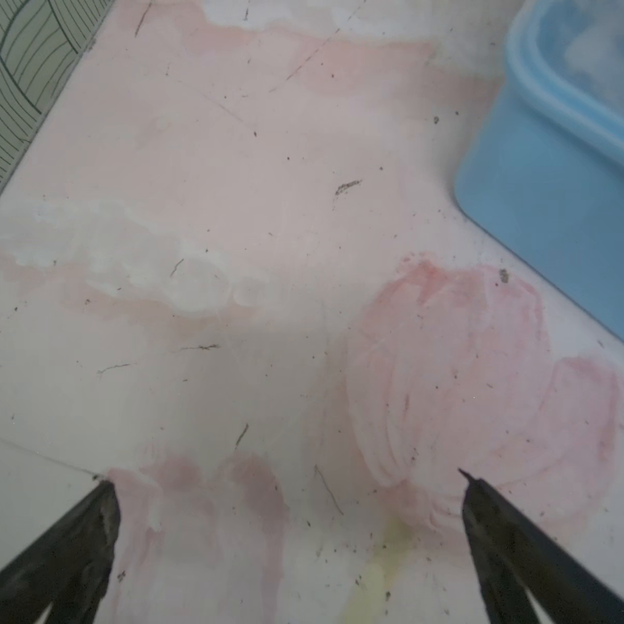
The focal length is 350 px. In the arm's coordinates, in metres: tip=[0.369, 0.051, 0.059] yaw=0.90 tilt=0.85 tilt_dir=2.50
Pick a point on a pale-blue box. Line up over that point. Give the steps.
Pale-blue box: pixel (609, 259)
Going straight down, the gripper lands at: (296, 486)
Gap right in the picture ≈ 0.113 m
Gap up in the picture ≈ 0.070 m
Picture right, in the arm's axes = (cos(yaw), sin(yaw)) = (cos(0.90), sin(0.90)) = (0.622, 0.783)
Picture up, in the arm's axes = (-sin(yaw), cos(yaw)) = (-0.783, 0.622)
Move = gap right × picture right + gap up × picture up = 0.113 × (0.622, 0.783) + 0.070 × (-0.783, 0.622) = (0.015, 0.132) m
Target = tip + move = (0.369, 0.051) + (0.015, 0.132) = (0.384, 0.183) m
Length of the move = √(0.015² + 0.132²) = 0.133 m
Already lined up (within 0.02 m)? 0.133 ≥ 0.02, so no
